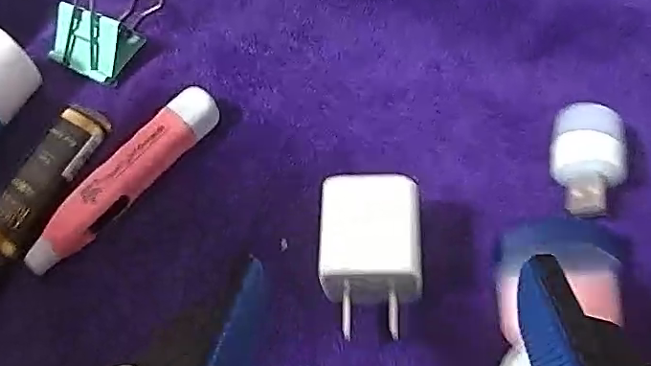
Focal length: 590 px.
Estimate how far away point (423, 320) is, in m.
0.166
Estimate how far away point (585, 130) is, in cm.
17.9
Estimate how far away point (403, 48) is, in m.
0.228
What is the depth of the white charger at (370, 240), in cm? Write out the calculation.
Physical size ≈ 3.7 cm
Edges: (370, 174), (370, 305)
Size in the image = 305 − 174 = 131 px
Depth = focal length × physical size ÷ size in the image = 590 × 3.7 ÷ 131 = 16.7 cm
